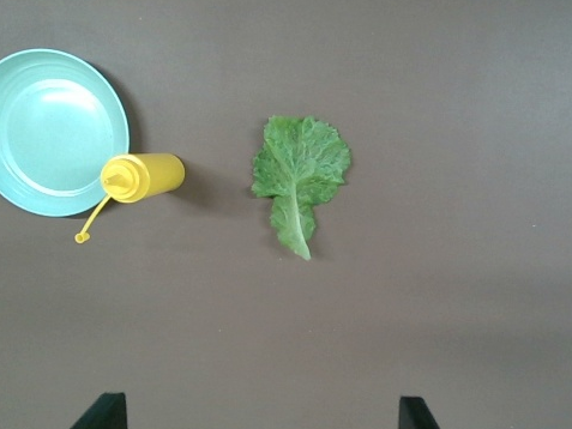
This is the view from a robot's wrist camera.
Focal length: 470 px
Need depth of point x=423, y=241 from the camera. Report lengths in m. Number only.

0.585

Is a yellow bottle visible? (yes/no)

Yes

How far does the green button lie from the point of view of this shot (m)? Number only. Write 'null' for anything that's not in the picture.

null

Say the depth of the lettuce leaf. Report lengths in m. Number only. Write 'null' for anything that's not in the picture.

0.566

